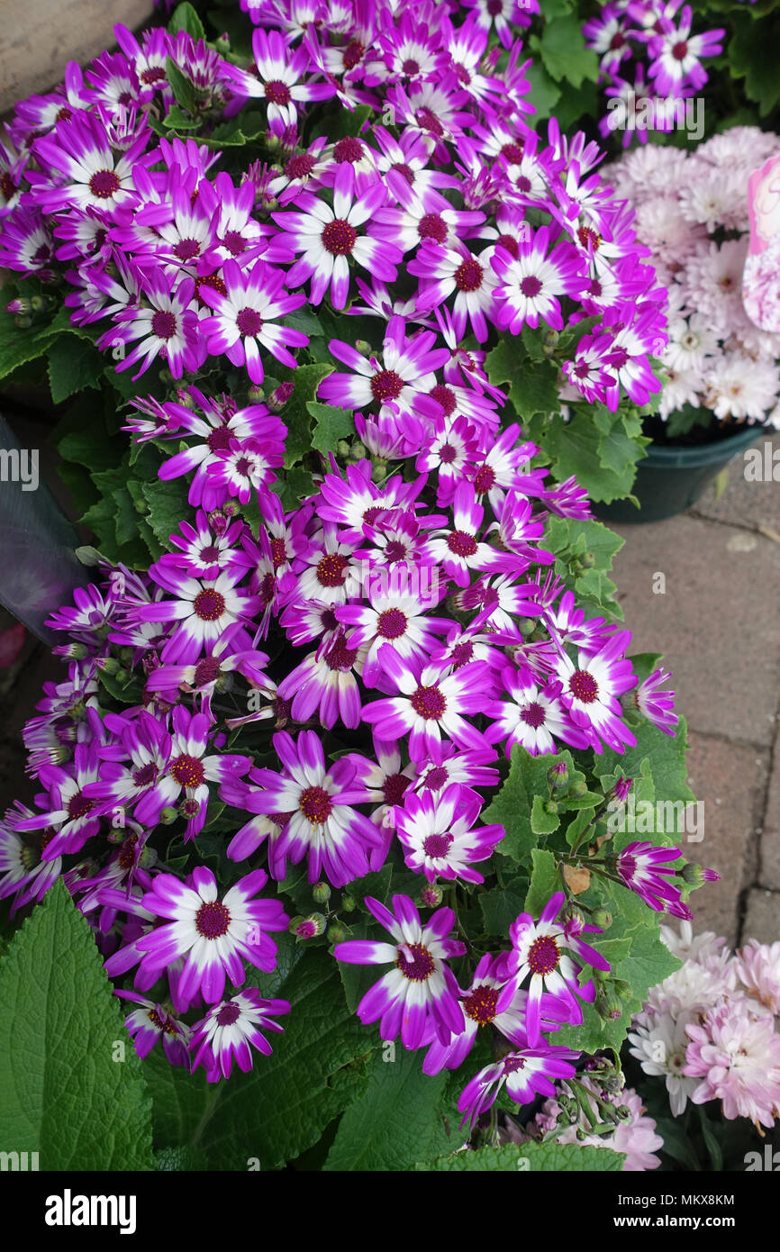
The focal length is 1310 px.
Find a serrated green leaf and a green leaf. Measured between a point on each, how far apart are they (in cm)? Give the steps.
Serrated green leaf: at (394, 1118), depth ≈ 40.1 cm
Green leaf: at (292, 1075), depth ≈ 39.5 cm
Gap in the image plane ≈ 3.4 cm
Depth gap = 40.1 − 39.5 = 0.6 cm
Straight-line distance = √(gap in the image plane² + depth gap²) = √(3.4² + 0.6²) = 3.5 cm
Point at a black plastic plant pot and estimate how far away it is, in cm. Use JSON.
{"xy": [676, 477], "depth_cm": 71.0}
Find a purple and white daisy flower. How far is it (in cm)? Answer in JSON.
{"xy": [315, 811], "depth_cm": 37.9}
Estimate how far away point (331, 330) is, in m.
0.453
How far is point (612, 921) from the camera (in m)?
0.400
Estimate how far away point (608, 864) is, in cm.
39.2
